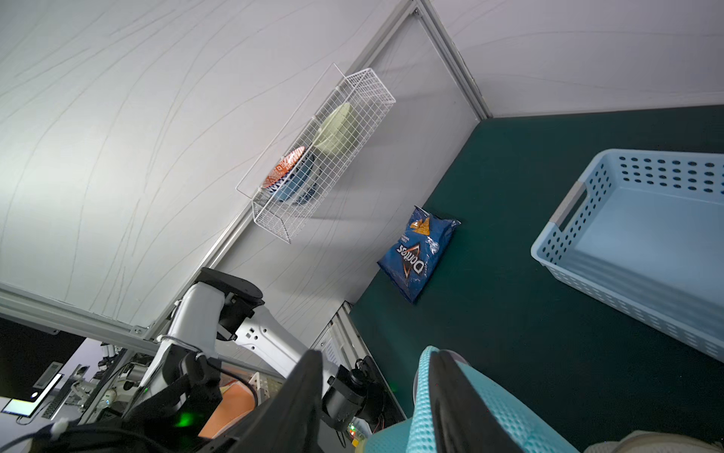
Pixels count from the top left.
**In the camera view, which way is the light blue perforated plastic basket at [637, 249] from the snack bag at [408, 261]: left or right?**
right

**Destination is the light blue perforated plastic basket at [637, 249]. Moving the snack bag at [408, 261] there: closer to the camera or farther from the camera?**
closer

